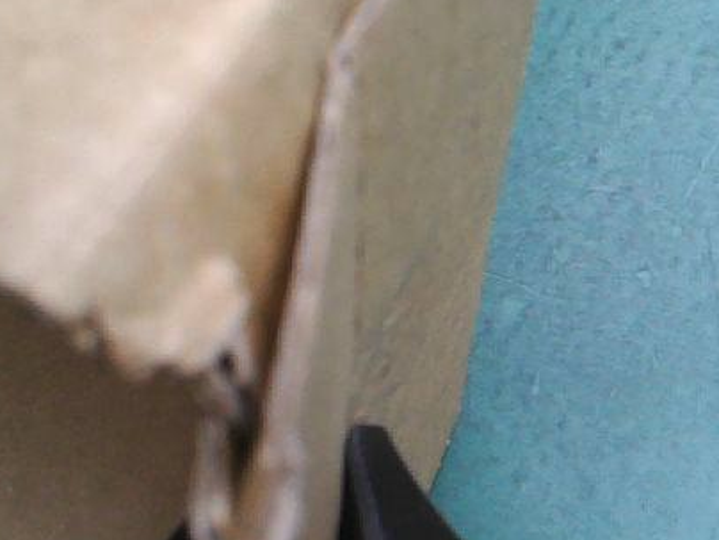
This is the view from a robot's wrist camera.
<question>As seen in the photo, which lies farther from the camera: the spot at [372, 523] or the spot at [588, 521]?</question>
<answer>the spot at [588, 521]</answer>
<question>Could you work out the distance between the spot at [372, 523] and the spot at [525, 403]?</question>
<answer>about 15.5 cm</answer>
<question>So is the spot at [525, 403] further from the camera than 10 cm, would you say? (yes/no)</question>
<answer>yes</answer>
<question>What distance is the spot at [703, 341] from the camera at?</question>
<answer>about 24.1 cm</answer>
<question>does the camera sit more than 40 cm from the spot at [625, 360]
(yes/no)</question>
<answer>no</answer>
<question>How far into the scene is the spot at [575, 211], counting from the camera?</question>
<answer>about 25.8 cm</answer>
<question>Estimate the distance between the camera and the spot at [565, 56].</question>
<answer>about 27.6 cm</answer>
